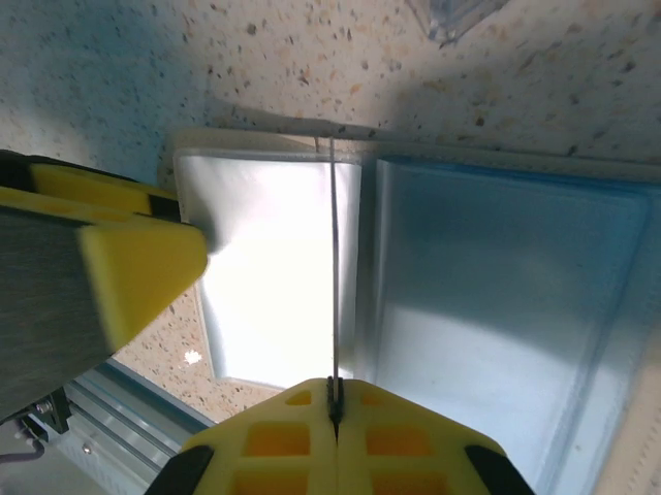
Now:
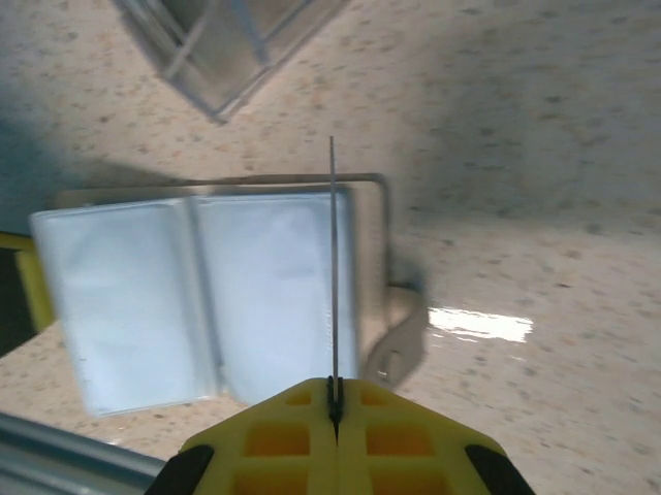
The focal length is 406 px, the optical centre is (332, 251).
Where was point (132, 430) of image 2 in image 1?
hidden
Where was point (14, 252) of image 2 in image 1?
moved
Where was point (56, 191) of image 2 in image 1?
[179, 128]
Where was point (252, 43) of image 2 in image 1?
out of view
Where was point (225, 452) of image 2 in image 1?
on the gripper
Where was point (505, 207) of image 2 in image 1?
out of view
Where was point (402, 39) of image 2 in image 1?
out of view
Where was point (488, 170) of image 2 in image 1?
out of view
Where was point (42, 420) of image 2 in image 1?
[148, 377]
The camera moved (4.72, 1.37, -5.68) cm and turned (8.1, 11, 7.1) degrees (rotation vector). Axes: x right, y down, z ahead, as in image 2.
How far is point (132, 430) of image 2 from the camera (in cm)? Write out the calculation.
In image 1: hidden, so can't triangulate
Estimated depth: about 23.5 cm
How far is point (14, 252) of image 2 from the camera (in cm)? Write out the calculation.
In image 1: it moved, so can't triangulate
Estimated depth: about 16.0 cm
